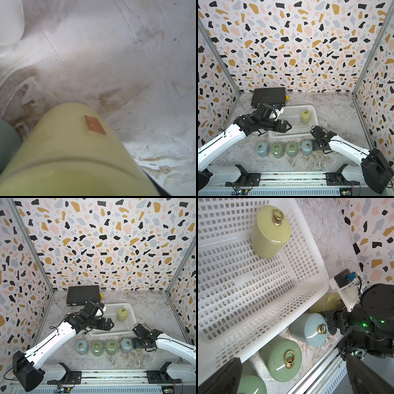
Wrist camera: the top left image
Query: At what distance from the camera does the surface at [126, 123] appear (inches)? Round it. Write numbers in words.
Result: Five inches.
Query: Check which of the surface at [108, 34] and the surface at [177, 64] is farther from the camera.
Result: The surface at [177, 64].
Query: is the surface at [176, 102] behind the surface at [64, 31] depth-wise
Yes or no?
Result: Yes.
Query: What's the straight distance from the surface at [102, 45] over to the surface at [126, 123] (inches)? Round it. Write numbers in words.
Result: Three inches.
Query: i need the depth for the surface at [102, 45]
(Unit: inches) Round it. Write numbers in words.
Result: Four inches.
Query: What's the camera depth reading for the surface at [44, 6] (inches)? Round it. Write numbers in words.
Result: Four inches.
